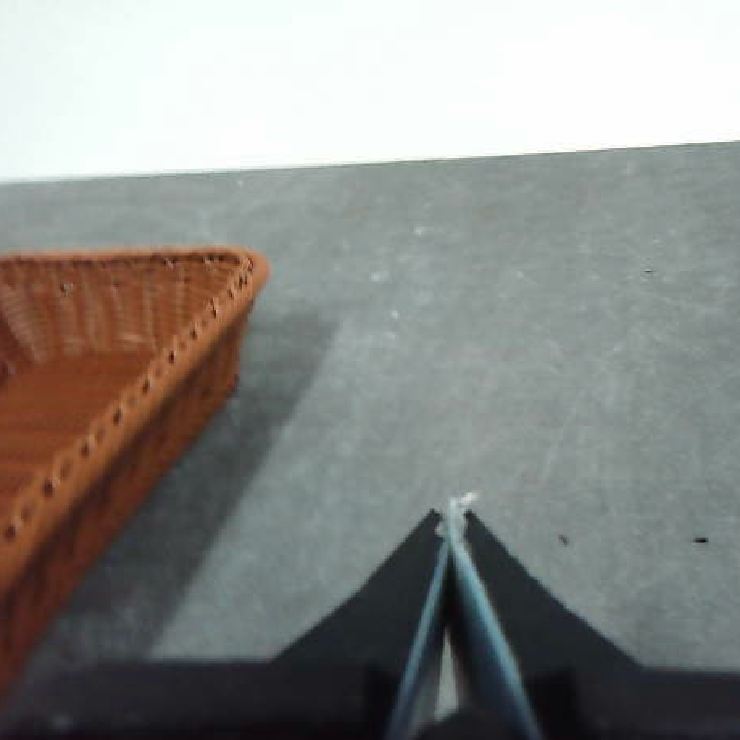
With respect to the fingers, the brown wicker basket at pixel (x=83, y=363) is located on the left.
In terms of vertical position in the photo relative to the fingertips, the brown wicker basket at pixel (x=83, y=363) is further up.
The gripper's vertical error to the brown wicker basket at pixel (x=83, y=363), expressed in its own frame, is 7 cm down.
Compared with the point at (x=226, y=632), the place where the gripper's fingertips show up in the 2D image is higher.
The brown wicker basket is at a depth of 43 cm.
